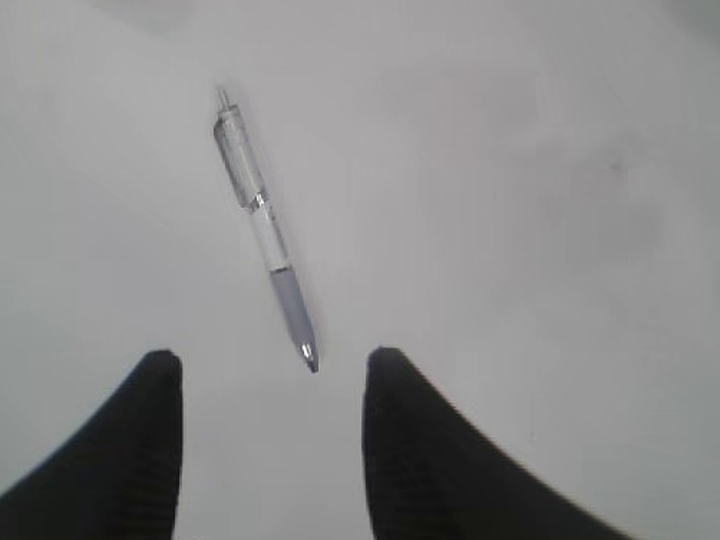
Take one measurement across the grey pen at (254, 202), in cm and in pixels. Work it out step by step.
Physical span ≈ 14.4 cm
Edges: (218, 95), (310, 368)
Apparent span = √((310 - 218)² + (368 - 95)²) = 288 px
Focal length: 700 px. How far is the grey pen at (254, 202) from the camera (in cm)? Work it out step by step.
Distance from the camera = focal length × physical span / apparent span = 700 × 14.4 / 288 = 35.0 cm
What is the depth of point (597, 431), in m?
0.38
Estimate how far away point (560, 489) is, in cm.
37.6
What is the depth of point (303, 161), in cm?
35.6
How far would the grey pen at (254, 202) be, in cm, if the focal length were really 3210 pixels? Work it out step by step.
Distance from the camera = focal length × physical span / apparent span = 3210 × 14.4 / 288 = 160.5 cm
